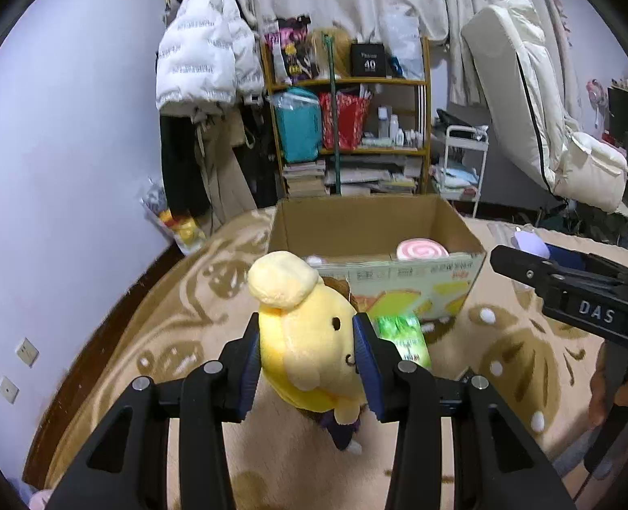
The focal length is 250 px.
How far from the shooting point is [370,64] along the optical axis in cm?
79.3

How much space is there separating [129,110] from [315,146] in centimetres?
90.5

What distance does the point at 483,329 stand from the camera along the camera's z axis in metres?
0.274

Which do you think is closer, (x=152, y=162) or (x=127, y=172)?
(x=127, y=172)

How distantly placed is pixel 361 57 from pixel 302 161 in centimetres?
54.8

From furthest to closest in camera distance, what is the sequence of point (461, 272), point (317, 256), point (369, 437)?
point (317, 256) > point (461, 272) > point (369, 437)

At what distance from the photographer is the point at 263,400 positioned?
237 millimetres

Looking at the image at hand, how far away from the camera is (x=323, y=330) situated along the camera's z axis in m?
0.106

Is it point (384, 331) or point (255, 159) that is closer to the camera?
point (384, 331)

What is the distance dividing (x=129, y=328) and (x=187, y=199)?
0.699 meters

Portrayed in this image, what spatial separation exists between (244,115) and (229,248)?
85.5 centimetres

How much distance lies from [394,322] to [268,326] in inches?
8.27

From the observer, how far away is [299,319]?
0.342ft

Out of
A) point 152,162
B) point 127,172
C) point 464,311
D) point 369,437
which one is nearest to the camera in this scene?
point 369,437

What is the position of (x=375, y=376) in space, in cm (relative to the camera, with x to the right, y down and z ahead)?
(2.0, 4.0, 7.3)

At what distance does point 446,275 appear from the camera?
24.5 cm

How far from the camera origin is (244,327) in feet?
1.051

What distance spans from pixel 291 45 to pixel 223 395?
44.34 inches

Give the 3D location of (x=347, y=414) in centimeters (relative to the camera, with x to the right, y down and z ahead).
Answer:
(1.8, 8.3, 11.1)

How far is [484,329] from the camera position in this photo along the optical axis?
0.897 feet

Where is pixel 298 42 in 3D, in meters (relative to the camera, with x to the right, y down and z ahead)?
(-0.060, -0.887, 0.763)

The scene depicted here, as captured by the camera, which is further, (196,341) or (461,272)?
(196,341)

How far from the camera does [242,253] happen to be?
46.9 centimetres
